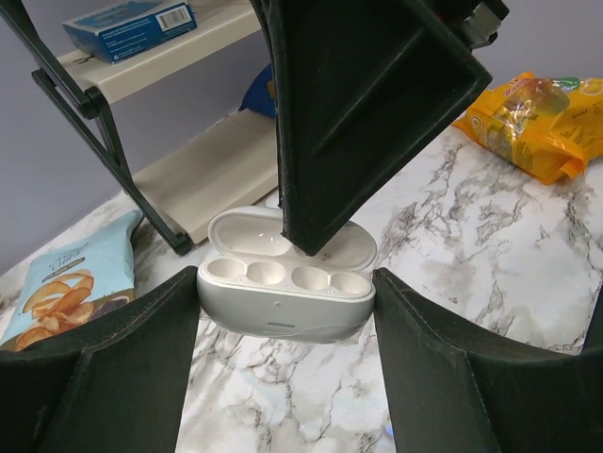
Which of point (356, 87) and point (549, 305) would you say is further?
point (549, 305)

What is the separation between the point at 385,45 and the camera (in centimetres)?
10.8

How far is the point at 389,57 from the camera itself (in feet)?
0.353

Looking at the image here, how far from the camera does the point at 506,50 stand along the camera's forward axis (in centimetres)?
60.4

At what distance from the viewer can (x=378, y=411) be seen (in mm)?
311

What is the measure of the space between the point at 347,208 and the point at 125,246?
423 mm

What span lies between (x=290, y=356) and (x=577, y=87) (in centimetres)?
45.4

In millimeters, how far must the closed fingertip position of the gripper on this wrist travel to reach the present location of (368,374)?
227

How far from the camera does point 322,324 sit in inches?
5.16

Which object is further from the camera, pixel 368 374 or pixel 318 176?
pixel 368 374

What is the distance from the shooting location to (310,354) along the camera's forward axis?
362 millimetres

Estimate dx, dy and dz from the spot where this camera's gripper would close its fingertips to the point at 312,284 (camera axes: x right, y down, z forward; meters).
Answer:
(0.009, 0.001, -0.015)

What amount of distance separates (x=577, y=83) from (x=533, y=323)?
0.997 ft

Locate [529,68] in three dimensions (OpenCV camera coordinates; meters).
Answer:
(0.372, -0.267, 0.601)

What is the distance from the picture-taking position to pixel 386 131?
4.60 inches

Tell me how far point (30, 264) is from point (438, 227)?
591mm

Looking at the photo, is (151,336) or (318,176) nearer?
(151,336)

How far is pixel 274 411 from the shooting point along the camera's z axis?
1.085ft

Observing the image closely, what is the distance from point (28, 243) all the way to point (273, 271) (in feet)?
2.116

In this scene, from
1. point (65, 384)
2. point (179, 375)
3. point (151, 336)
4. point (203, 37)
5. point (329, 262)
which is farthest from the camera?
point (203, 37)

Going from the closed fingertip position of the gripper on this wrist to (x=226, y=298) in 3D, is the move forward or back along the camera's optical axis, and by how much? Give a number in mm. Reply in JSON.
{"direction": "back", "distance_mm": 20}

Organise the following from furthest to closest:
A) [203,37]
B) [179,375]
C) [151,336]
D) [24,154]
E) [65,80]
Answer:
[24,154] → [203,37] → [65,80] → [179,375] → [151,336]

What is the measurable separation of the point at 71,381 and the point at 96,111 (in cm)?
37.6

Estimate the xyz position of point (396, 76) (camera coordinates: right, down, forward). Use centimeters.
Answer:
(2.8, -4.6, 11.1)

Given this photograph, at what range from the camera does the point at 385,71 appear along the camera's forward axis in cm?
10.9

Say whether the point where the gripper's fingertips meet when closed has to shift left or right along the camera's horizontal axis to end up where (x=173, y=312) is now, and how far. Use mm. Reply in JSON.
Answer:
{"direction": "left", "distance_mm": 34}

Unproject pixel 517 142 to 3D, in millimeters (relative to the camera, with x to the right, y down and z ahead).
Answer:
(262, -108, 448)
